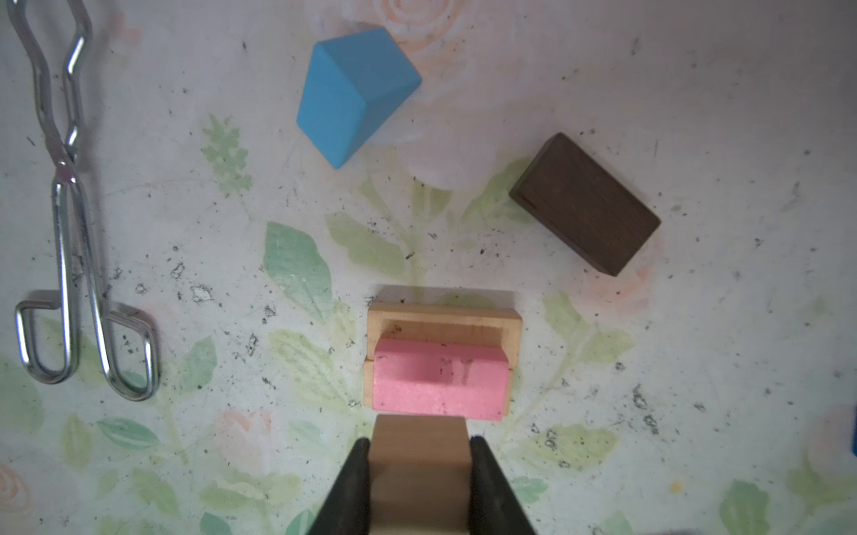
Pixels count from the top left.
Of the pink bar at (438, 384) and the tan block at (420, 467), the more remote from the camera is the pink bar.
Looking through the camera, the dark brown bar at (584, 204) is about 13.1 centimetres away.
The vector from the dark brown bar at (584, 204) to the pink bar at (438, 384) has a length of 9.8 centimetres.
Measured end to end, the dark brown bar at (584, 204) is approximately 6.1 centimetres.
